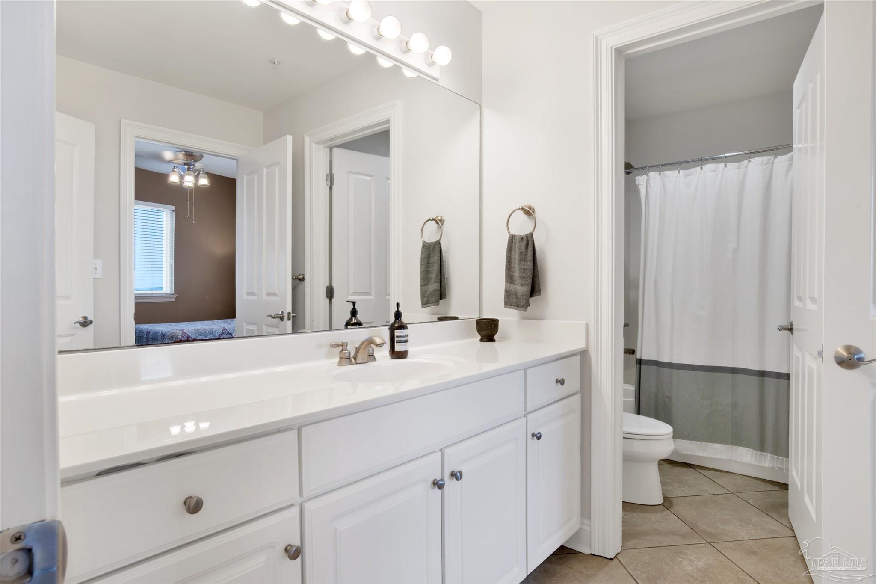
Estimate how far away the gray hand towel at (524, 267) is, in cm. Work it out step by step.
Endpoints: (522, 234), (522, 310)
True size ≈ 35.6 cm
Apparent size = 310 - 234 = 76 px
Focal length ≈ 440 px
Depth = focal length * true size / apparent size = 440 * 35.6 / 76 = 206.1 cm
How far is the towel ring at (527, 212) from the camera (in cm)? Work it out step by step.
Endpoints: (506, 220), (536, 220)
True size ≈ 14.2 cm
Apparent size = 536 - 506 = 30 px
Depth = focal length * true size / apparent size = 440 * 14.2 / 30 = 208.3 cm
